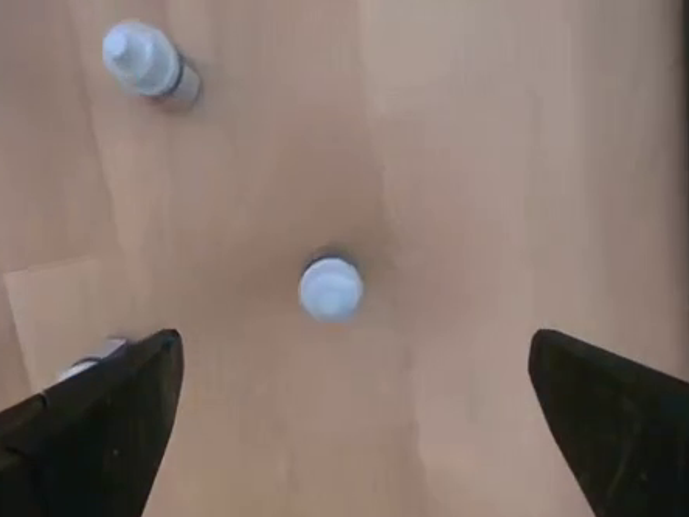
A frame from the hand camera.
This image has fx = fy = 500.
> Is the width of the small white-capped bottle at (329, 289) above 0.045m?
Nope.
